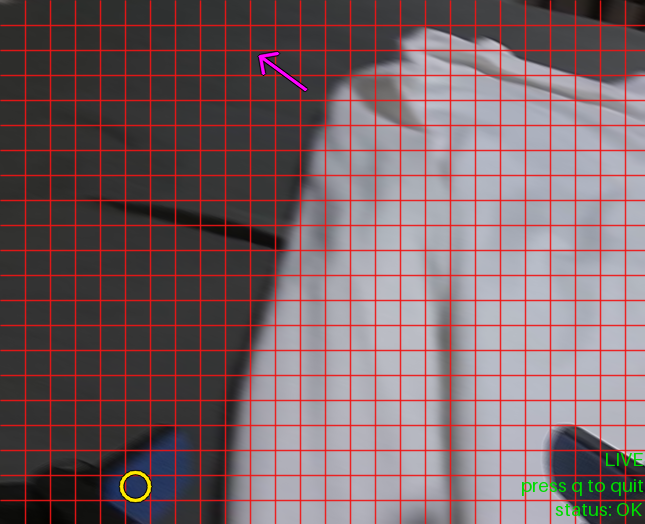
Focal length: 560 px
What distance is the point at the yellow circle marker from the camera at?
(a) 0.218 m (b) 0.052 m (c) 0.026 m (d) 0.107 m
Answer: d
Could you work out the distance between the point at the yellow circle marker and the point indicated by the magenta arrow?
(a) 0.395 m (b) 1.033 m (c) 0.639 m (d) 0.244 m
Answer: a
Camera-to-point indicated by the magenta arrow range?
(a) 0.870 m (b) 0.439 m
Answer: b
